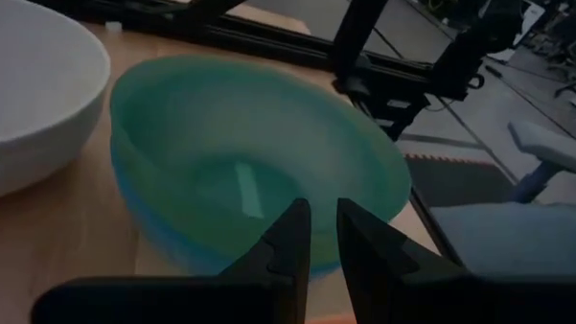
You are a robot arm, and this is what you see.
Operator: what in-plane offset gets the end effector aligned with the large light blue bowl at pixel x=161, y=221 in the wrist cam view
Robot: Left: 69 millimeters and down: 16 millimeters
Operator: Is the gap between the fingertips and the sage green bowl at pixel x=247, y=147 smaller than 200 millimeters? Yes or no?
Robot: Yes
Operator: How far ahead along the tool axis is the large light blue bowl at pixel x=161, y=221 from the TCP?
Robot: Approximately 19 millimeters
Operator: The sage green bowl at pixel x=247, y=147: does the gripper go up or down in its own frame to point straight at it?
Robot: Down
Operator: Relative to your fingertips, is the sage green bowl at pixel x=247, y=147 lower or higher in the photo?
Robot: Higher
